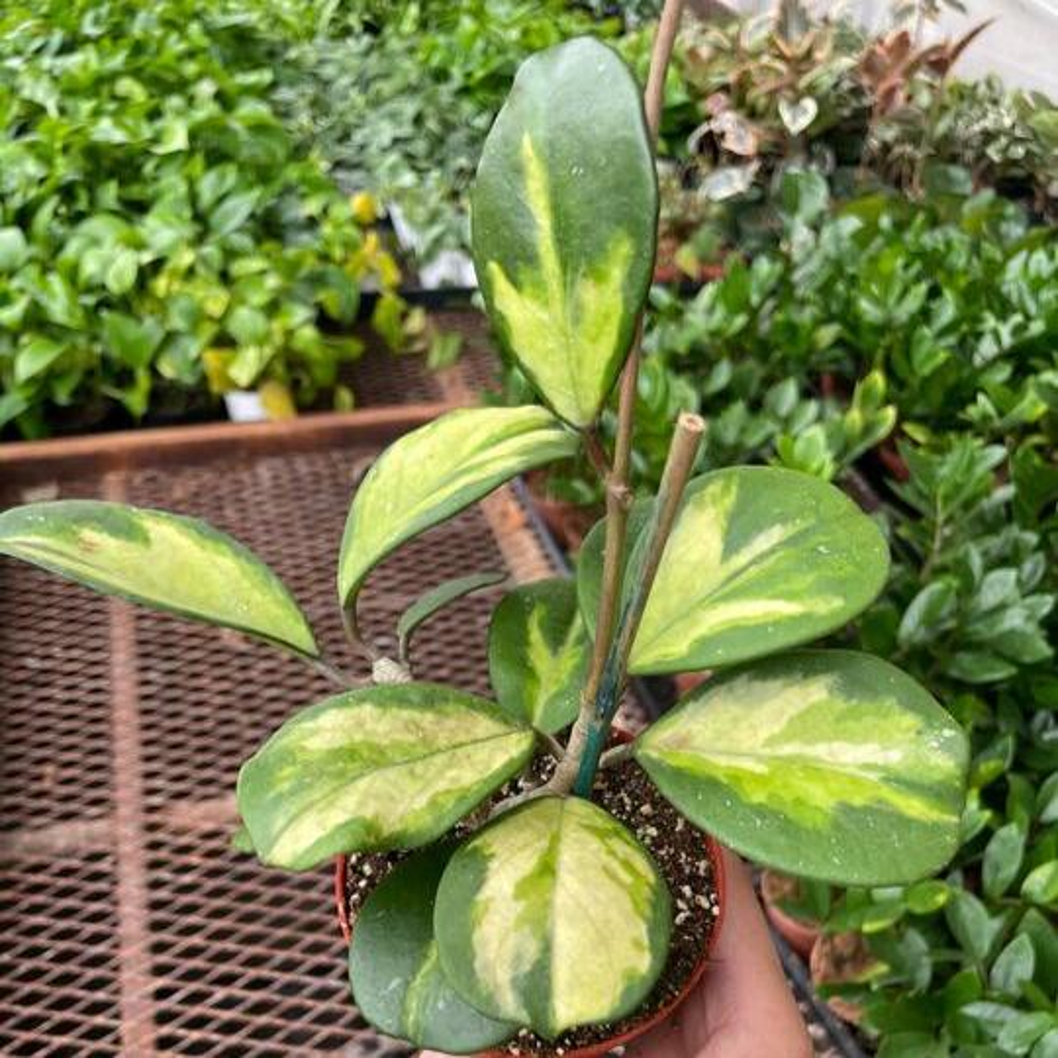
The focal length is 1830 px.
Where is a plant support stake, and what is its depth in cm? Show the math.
Position in the image: (641, 592)
Endpoints: (578, 792), (692, 416)
Size in pixels = √((692 - 578)² + (792 - 416)²) = 393 px
Real size ≈ 9.9 cm
Distance = focal length × real size / size in pixels = 1830 × 9.9 / 393 = 46.1 cm
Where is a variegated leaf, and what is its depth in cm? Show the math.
Position in the image: (567, 222)
Endpoints: (563, 418), (571, 42)
Size in pixels = √((571 - 563)² + (418 - 42)²) = 376 px
Real size ≈ 9.1 cm
Distance = focal length × real size / size in pixels = 1830 × 9.1 / 376 = 44.3 cm
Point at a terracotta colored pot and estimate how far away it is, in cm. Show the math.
Position in the image: (633, 1029)
Endpoints: (339, 919), (708, 962)
Size in pixels = √((708 - 339)² + (962 - 919)²) = 371 px
Real size ≈ 11.4 cm
Distance = focal length × real size / size in pixels = 1830 × 11.4 / 371 = 56.2 cm
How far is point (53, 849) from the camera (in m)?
0.776
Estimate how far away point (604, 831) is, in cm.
49.1
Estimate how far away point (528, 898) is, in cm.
46.8
